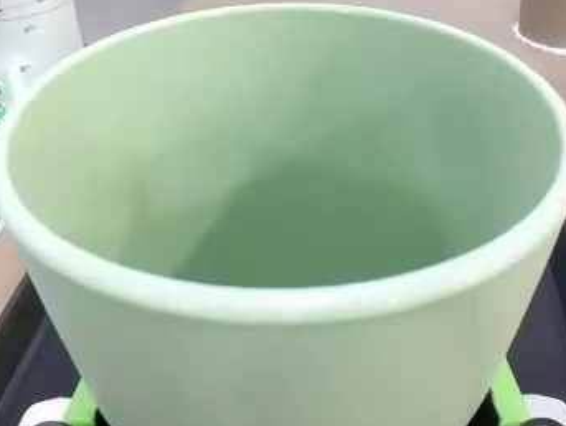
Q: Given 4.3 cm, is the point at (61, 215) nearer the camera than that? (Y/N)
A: N
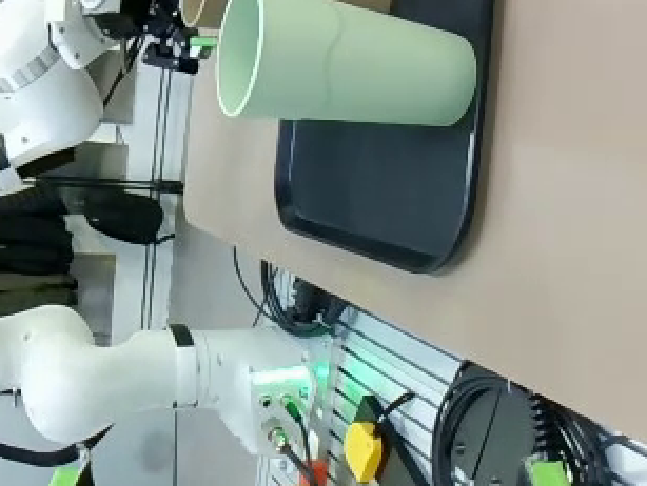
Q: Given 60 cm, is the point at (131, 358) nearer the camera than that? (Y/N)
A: N
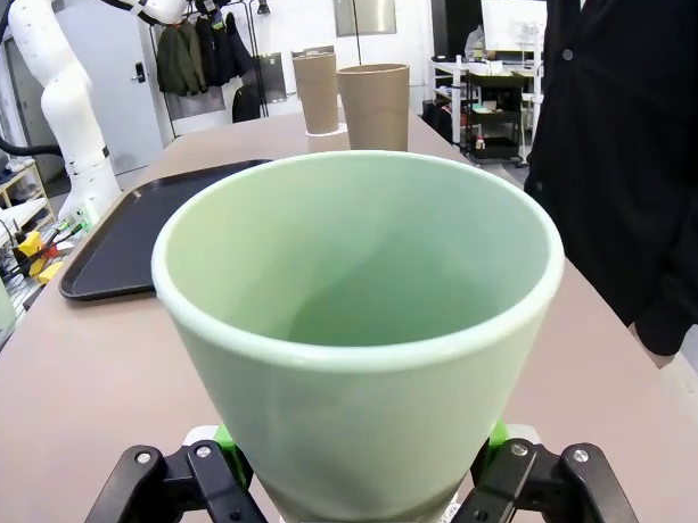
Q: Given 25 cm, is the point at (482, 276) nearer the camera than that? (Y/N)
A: Y
